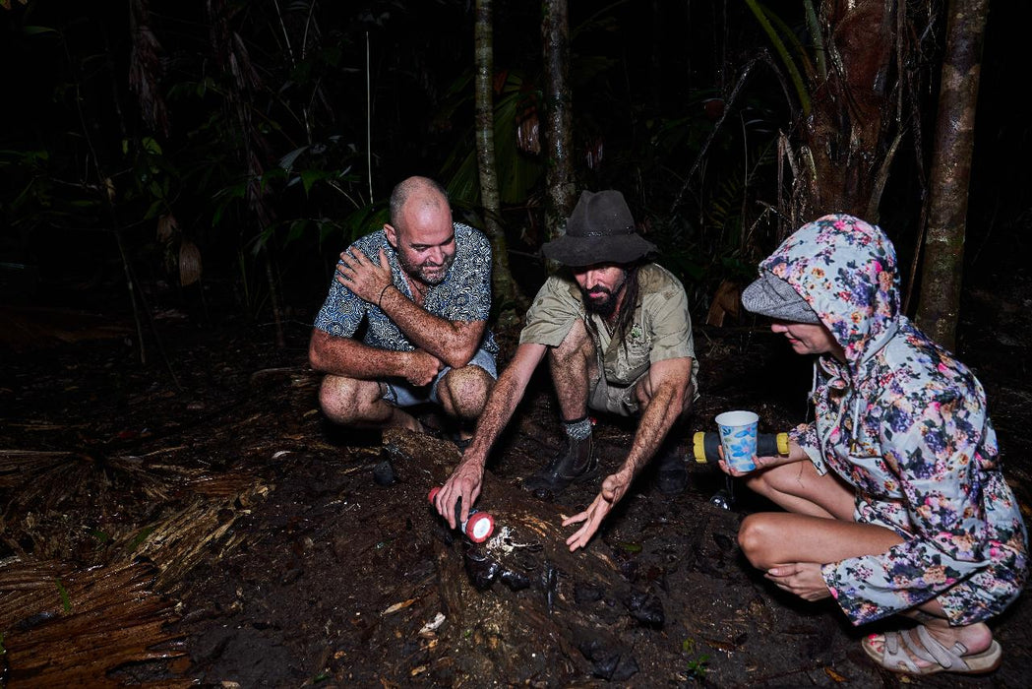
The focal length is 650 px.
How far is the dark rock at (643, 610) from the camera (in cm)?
242.0
